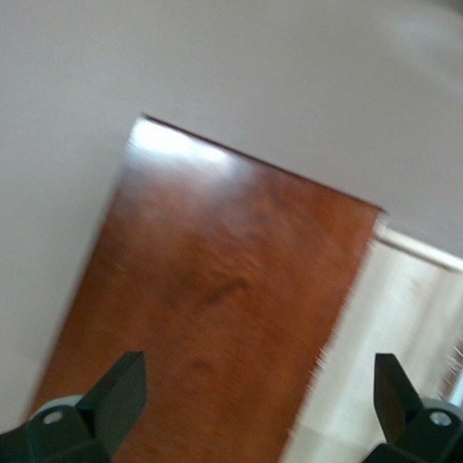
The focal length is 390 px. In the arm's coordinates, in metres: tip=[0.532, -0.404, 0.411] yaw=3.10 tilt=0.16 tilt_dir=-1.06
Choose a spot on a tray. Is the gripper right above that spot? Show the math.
Tray: at (401, 323)
Going straight down, the gripper lands at: (292, 301)
Error right in the image ≈ 0.122 m
Error up in the image ≈ -0.043 m
Image right, in the arm's axes = (cos(yaw), sin(yaw)) = (cos(3.10), sin(3.10)) = (-0.999, 0.042)
Image up, in the arm's axes = (-sin(yaw), cos(yaw)) = (-0.042, -0.999)
Move = error right × image right + error up × image up = 0.122 × (-0.999, 0.042) + (-0.043) × (-0.042, -0.999) = (-0.120, 0.048) m
Target = tip + move = (0.532, -0.404) + (-0.120, 0.048) = (0.412, -0.356) m
Length of the move = √((-0.120)² + 0.048²) = 0.129 m
Lined up (within 0.02 m)? 0.129 ≥ 0.02, so no
